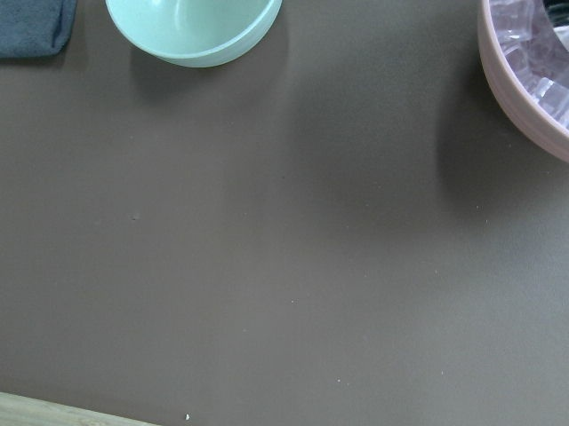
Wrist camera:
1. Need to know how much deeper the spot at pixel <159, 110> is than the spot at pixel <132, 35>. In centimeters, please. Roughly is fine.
5 centimetres.
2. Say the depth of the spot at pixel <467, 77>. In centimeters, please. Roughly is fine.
30 centimetres.
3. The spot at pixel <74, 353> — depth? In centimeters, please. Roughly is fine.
33 centimetres.
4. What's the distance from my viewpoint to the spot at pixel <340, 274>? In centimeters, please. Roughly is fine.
30 centimetres.
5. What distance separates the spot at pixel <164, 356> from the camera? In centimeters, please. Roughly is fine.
32 centimetres.
